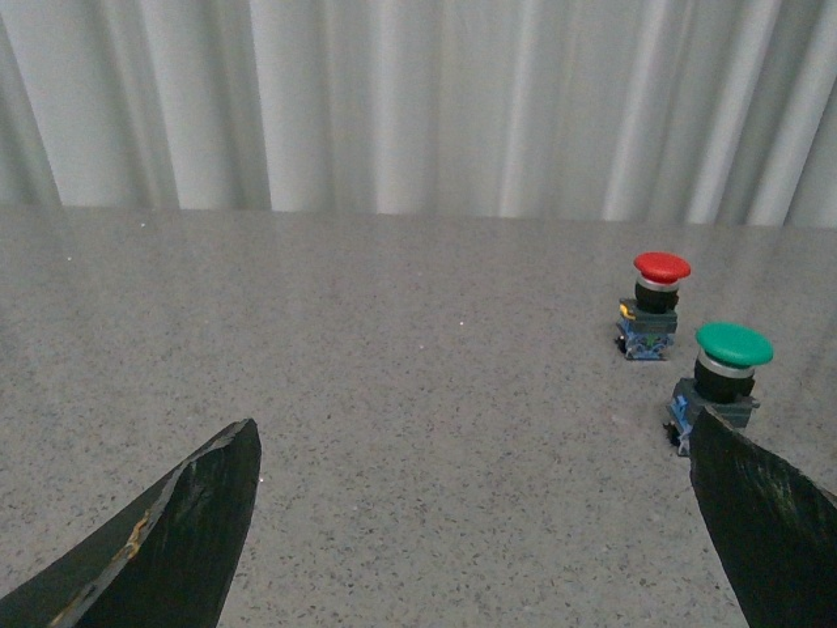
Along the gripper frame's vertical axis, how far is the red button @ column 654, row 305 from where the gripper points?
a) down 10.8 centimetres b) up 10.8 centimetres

a

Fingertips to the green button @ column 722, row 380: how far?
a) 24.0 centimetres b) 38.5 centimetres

a

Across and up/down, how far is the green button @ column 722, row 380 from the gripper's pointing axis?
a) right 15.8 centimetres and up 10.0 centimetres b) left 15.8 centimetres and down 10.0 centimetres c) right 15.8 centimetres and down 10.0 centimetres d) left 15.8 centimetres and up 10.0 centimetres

c

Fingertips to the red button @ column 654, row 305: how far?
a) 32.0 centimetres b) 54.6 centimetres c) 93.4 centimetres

a

